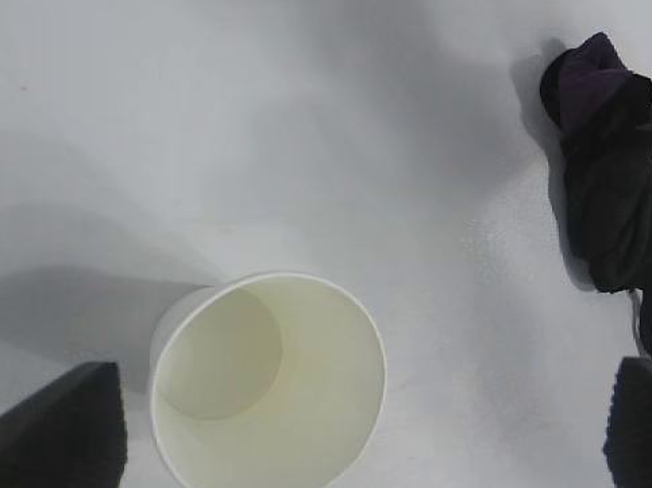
The surface at (x=467, y=225) is how far from the camera?
31.0 centimetres
Out of the surface at (x=577, y=422) and the surface at (x=261, y=361), which is closer in?
the surface at (x=261, y=361)
How far from the camera would you say the surface at (x=583, y=465) is?
33.6 centimetres
Distance of the surface at (x=235, y=111) from the lens?
27.0 centimetres
For this image, determine the depth of the surface at (x=400, y=134).
29.8 centimetres
What's the depth of the surface at (x=568, y=190) in this frame?
32.9 centimetres
